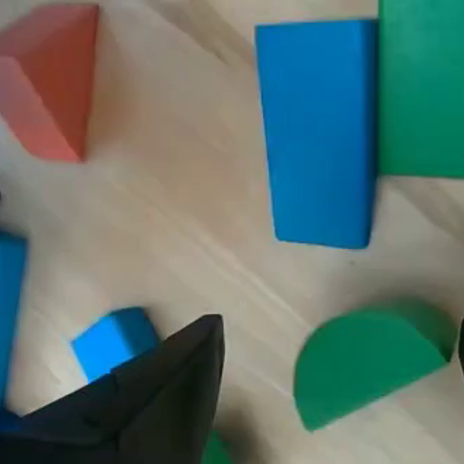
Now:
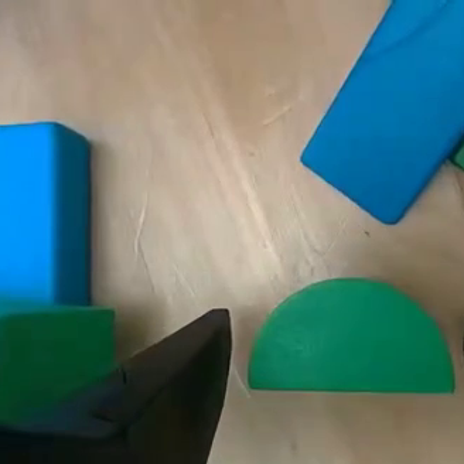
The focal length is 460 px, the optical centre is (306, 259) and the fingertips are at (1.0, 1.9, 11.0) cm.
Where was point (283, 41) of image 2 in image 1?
[214, 159]
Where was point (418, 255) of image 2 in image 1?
[398, 258]
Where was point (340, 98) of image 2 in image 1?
[272, 173]
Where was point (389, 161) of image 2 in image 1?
[332, 203]
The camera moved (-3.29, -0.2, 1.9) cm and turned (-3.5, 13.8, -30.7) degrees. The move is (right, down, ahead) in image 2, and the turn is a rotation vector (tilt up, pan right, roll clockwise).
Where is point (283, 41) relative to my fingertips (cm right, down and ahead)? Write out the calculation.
In image 1: (214, 159)
Lens distortion: small
Corrected for the turn = (214, 159) rotated by (3.5, -13.8, 30.7) degrees = (173, 56)
Parallax in x = 173 − 283 = -110 px
Pixels from centre = 173 − 306 = -133 px
Depth = (focal length × move right − pixels from centre × move ahead) ÷ parallax = (460 × (-3.29) − (-133) × 1.9) ÷ (-110) = (-1513.4 − (-252.7)) ÷ (-110) = -1260.7 ÷ (-110) = 11.5 cm
Right of the camera = (x − centre x) × depth ÷ focal length = (283 − 306) × 11.5 ÷ 460 = -0.6 cm
Down from the camera = (y − centre y) × depth ÷ focal length = (41 − 259) × 11.5 ÷ 460 = -5.5 cm
Offset = (right, down, depth) − fingertips = (-0.6, -5.5, 11.5) − (1.0, 1.9, 11.0) = (-1.6, -7.4, 0.5) cm
Between the fingers? no
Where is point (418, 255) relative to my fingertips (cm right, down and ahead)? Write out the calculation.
In image 1: (398, 258)
Lens distortion: small
Corrected for the turn = (398, 258) rotated by (3.5, -13.8, 30.7) degrees = (286, 249)
Parallax in x = 286 − 418 = -132 px
Pixels from centre = 286 − 306 = -20 px
Depth = (focal length × move right − pixels from centre × move ahead) ÷ parallax = (460 × (-3.29) − (-20) × 1.9) ÷ (-132) = (-1513.4 − (-38)) ÷ (-132) = -1475.4 ÷ (-132) = 11.2 cm
Right of the camera = (x − centre x) × depth ÷ focal length = (418 − 306) × 11.2 ÷ 460 = 2.7 cm
Down from the camera = (y − centre y) × depth ÷ focal length = (255 − 259) × 11.2 ÷ 460 = -0.1 cm
Offset = (right, down, depth) − fingertips = (2.7, -0.1, 11.2) − (1.0, 1.9, 11.0) = (1.7, -2.0, 0.2) cm
Between the fingers? no
